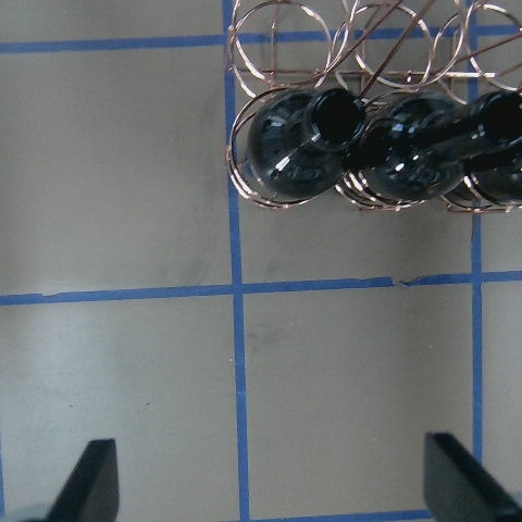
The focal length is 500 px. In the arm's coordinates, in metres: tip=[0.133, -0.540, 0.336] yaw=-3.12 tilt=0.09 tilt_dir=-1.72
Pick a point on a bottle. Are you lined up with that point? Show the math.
Bottle: at (306, 131)
Where the gripper would land: (238, 320)
Gap right in the image ≈ 0.028 m
Gap up in the image ≈ 0.121 m
Image right, in the arm's axes = (cos(yaw), sin(yaw)) = (cos(-3.12), sin(-3.12)) = (-1.000, -0.022)
Image up, in the arm's axes = (-sin(yaw), cos(yaw)) = (0.022, -1.000)
Move = gap right × image right + gap up × image up = 0.028 × (-1.000, -0.022) + 0.121 × (0.022, -1.000) = (-0.025, -0.122) m
New position = tip + move = (0.133, -0.540) + (-0.025, -0.122) = (0.108, -0.662) m
Distance to move = √((-0.025)² + (-0.122)²) = 0.125 m
Lined up (within 0.02 m)? 0.125 ≥ 0.02, so no
